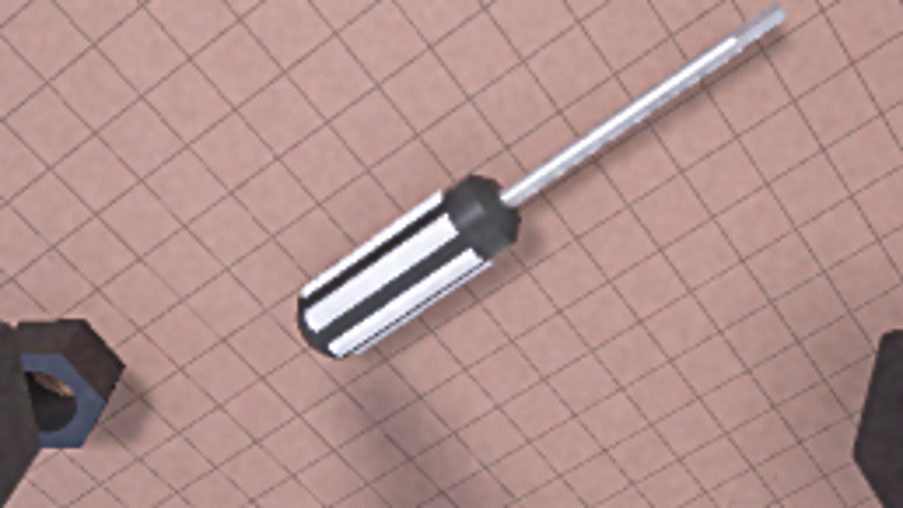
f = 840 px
**Euclidean distance, fingertips → the nut?**
Approximately 114 mm.

**Is the arm lined up on the screwdriver, give or take 20 mm?**
Yes

**gripper pushed 97 mm where it points... still short of the screwdriver?**
No

